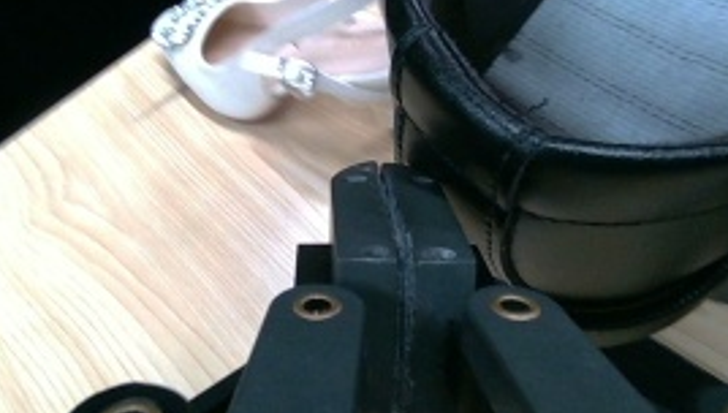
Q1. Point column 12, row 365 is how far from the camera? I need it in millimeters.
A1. 304 millimeters

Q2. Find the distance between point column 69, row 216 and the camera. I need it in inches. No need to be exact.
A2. 14 inches

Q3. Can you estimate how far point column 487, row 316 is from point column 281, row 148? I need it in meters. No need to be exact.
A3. 0.29 meters

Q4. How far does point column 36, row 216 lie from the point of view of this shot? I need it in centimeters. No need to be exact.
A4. 36 centimeters

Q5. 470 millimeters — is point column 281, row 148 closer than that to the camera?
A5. yes

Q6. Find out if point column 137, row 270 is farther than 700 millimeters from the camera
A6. no

